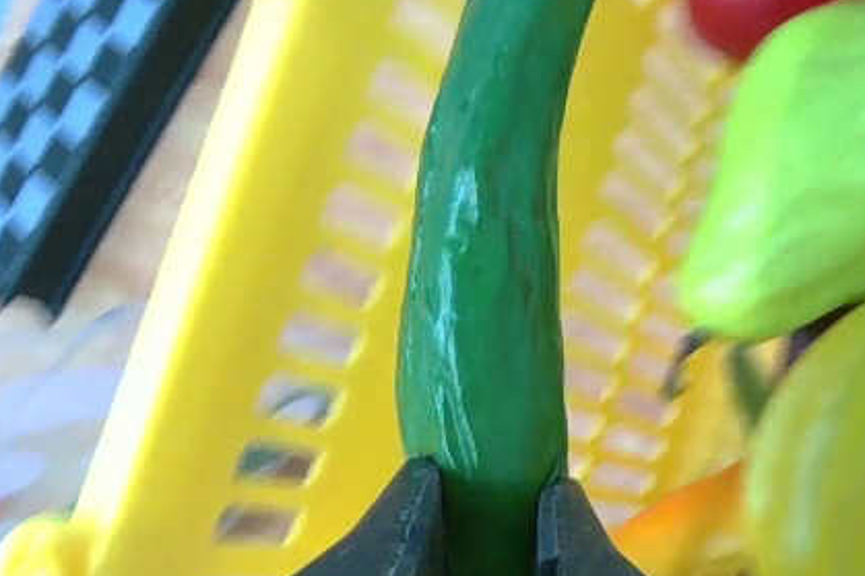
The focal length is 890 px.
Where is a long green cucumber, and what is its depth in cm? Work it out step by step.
Location: (484, 349)
Opposite edges: (405, 296), (558, 317)
Size in pixels = sqrt((558 - 405)**2 + (317 - 296)**2) = 154 px
Actual size ~ 2.4 cm
Distance from the camera = focal length * actual size / size in pixels = 890 * 2.4 / 154 = 13.9 cm
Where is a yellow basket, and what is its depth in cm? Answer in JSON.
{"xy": [246, 463], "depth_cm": 20.4}
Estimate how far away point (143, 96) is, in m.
0.58
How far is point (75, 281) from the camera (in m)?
0.61
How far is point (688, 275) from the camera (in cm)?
21.6
